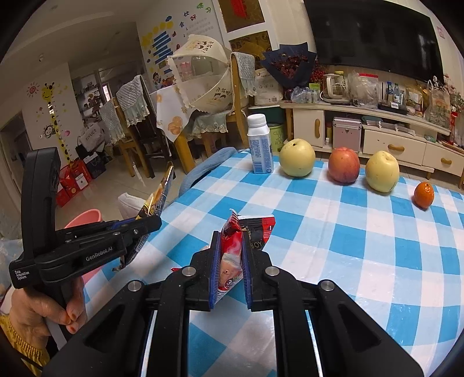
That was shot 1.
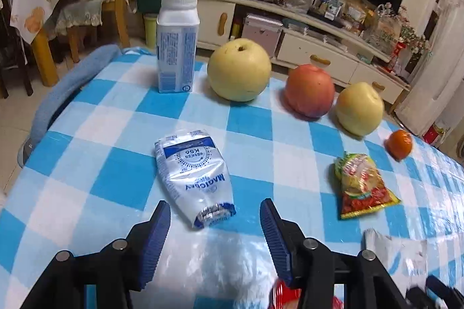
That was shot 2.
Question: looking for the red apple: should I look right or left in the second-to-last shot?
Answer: Right.

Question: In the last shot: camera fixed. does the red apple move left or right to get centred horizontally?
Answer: Left.

